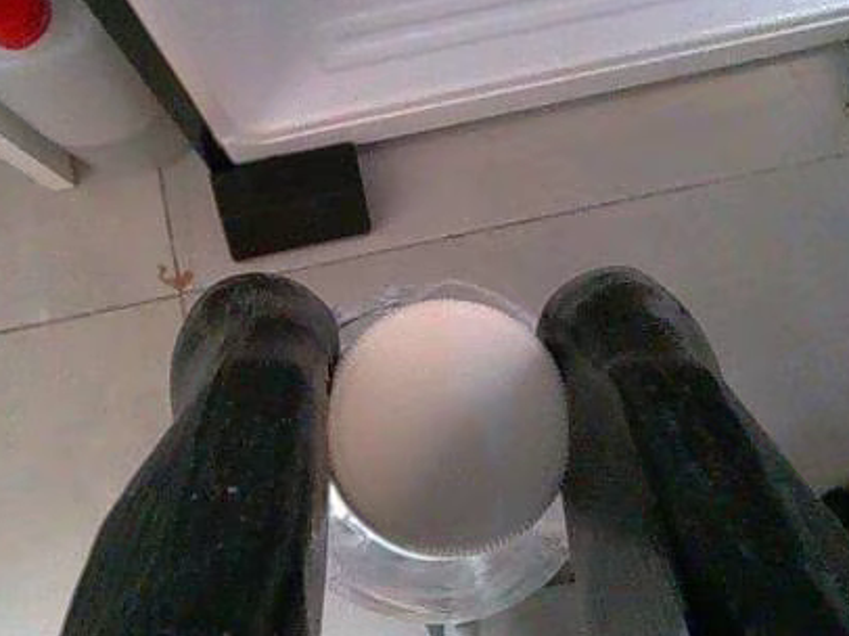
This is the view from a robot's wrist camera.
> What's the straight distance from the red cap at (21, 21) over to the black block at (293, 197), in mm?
Roughly 237 millimeters
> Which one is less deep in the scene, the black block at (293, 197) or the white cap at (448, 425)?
The white cap
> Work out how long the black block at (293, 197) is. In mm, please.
Roughly 108 millimeters
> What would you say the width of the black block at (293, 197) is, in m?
Roughly 0.068 meters
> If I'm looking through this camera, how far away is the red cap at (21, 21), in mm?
Roughly 437 millimeters
